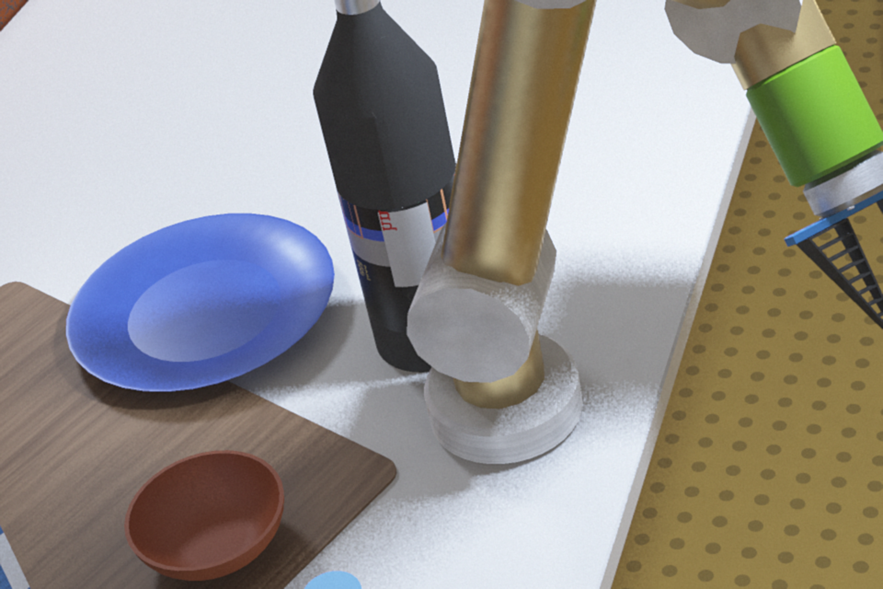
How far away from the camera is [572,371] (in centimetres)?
122.2

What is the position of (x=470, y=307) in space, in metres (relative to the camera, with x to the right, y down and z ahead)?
(0.019, 0.009, 1.128)

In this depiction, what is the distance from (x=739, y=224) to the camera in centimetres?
273.8

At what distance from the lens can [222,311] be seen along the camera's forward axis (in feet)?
4.55

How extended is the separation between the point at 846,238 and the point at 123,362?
570 mm

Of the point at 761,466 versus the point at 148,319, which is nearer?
the point at 148,319

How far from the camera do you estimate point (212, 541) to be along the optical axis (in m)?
1.19

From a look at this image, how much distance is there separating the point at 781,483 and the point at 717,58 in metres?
1.30

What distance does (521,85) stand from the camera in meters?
1.02

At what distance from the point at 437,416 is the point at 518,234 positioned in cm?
17.4

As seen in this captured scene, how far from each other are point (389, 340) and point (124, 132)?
1.540 feet

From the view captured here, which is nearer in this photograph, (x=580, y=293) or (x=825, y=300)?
(x=580, y=293)

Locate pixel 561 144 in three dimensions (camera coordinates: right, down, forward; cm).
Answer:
(7.5, -9.3, 106.9)

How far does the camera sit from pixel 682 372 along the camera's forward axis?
2.50 m

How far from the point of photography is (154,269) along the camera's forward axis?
1.44 metres

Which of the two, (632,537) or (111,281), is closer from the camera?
(111,281)

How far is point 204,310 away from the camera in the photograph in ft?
4.57

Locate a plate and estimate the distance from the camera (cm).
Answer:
(200, 302), 140.1 cm
